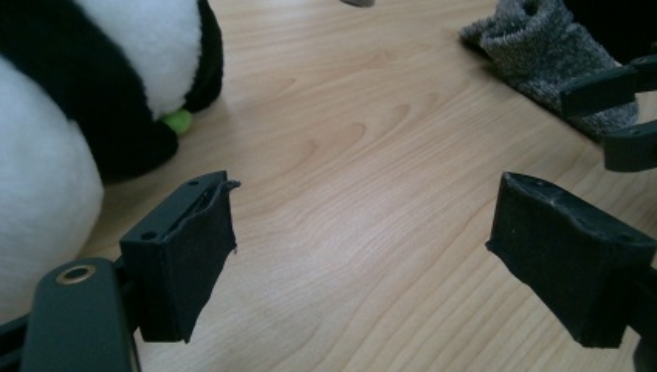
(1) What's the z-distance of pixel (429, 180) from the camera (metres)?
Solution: 0.223 m
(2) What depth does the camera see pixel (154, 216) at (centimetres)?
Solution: 7.5 cm
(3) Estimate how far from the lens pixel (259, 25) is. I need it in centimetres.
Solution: 29.5 cm
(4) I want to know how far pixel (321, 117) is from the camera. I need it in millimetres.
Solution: 239 mm
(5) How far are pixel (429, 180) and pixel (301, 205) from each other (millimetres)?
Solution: 90 mm
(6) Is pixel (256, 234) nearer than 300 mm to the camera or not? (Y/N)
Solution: Y
